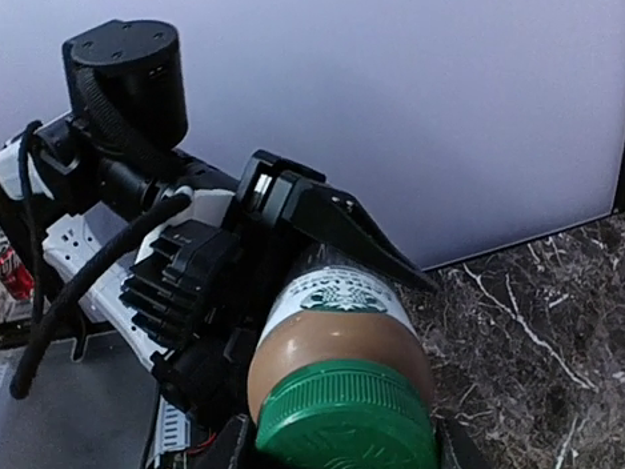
Question: Verify: point (71, 167) has smaller depth from the camera than the green cap at pixel (345, 433).
Answer: no

Question: camera distance: point (380, 419) less than point (552, 217)?
Answer: yes

Question: Would you say point (331, 64) lies more than 9 inches from where the camera is?
Answer: yes

Question: Where along the depth axis is point (319, 295), counting from the camera? No need to be exact. Reply in plain English.
Answer: The depth is 5 inches.

Question: Point (319, 109) is how far from the camera? No need to be exact. Reply in plain English.
Answer: Roughly 22 inches.

